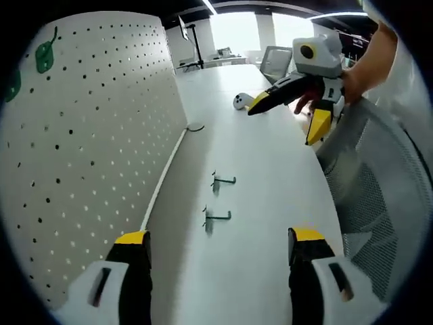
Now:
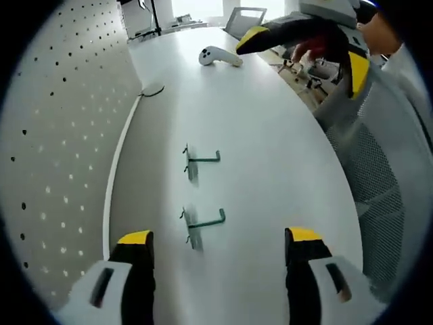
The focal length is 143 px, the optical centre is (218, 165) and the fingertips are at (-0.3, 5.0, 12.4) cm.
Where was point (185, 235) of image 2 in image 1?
[203, 221]
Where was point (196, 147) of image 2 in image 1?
[221, 173]
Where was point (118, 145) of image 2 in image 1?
[165, 167]
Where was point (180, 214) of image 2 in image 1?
[203, 209]
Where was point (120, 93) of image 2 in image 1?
[167, 120]
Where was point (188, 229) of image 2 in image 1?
[205, 218]
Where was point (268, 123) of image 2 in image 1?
[275, 161]
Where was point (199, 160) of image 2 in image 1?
[221, 180]
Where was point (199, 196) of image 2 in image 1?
[218, 201]
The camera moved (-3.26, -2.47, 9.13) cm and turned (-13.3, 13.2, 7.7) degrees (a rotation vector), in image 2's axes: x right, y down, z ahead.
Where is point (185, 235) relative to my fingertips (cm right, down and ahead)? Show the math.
Same point in image 1: (203, 221)
Lens distortion: small
Corrected for the turn = (203, 221) rotated by (13.3, -13.2, -7.7) degrees = (176, 191)
Shift in y = 191 − 235 = -44 px
Pixels from centre = 191 − 165 = 26 px
Depth = (focal length × move down − pixels from centre × move ahead) ÷ shift = (143 × (-2.47) − 26 × 9.13) ÷ (-44) = (-353.21 − 237.38) ÷ (-44) = -590.59 ÷ (-44) = 13.4 cm
Right of the camera ≈ -3.4 cm
Down from the camera ≈ 7.3 cm
From the fingertips = (right, down, depth) − fingertips = (-3.4, 7.3, 13.4) − (-0.3, 5.0, 12.4) = (-3.1, 2.3, 1.0) cm
Between the fingers? no
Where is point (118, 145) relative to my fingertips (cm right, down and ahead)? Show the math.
Same point in image 1: (165, 167)
Lens distortion: too large to triangulate
Depth by eye ≈ 19.1 cm
Right of the camera ≈ -16.4 cm
Down from the camera ≈ -3.3 cm
From the fingertips = (right, down, depth) − fingertips = (-16.4, -3.3, 19.1) − (-0.3, 5.0, 12.4) = (-16.1, -8.3, 6.7) cm
Between the fingers? no
